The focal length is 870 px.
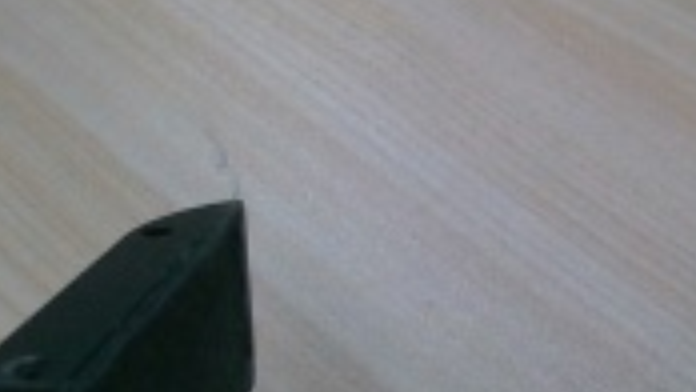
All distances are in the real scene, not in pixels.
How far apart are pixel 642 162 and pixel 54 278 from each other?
0.10 m

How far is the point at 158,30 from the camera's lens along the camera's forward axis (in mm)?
174

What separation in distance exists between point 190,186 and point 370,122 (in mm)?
33

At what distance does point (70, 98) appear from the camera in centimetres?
16.6

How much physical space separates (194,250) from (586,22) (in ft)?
0.37

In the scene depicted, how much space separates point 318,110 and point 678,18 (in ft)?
0.25

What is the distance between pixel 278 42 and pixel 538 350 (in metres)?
0.08

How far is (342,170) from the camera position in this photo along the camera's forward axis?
154 mm

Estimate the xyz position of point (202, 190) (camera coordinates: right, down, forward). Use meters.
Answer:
(-0.024, -0.001, 0.154)

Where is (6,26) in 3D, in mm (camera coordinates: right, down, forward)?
(-63, -32, 176)

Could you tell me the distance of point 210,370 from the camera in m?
0.08

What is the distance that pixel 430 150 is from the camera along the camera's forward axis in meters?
0.15

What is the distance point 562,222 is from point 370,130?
1.51 inches

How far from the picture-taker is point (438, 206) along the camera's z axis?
148 millimetres

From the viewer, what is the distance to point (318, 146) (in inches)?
6.18

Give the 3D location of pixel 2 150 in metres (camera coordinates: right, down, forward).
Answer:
(-0.058, -0.008, 0.161)

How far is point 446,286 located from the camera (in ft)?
0.46

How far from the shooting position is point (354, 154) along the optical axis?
0.510ft
